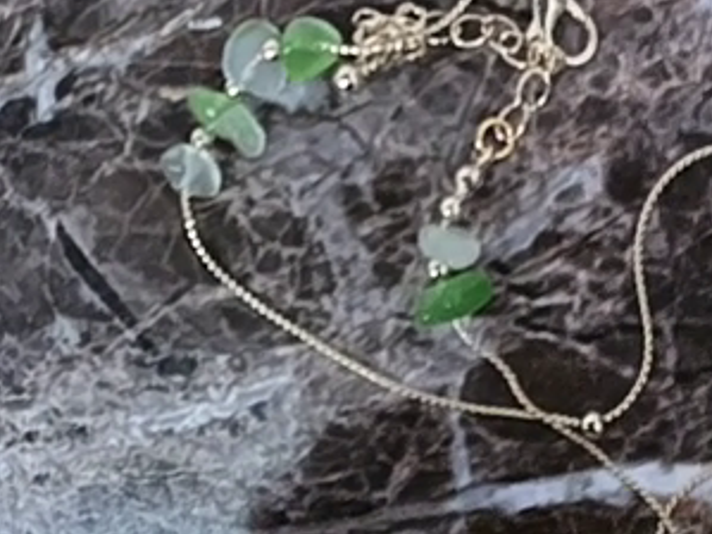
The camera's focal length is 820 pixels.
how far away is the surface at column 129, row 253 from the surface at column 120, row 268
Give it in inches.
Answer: 0.1
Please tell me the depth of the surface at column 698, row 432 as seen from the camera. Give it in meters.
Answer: 0.086
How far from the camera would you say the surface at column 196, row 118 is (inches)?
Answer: 3.7
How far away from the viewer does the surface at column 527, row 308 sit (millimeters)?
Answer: 89
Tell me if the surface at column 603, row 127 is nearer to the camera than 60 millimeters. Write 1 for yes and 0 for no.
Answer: 0
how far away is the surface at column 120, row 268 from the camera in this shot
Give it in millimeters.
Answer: 100
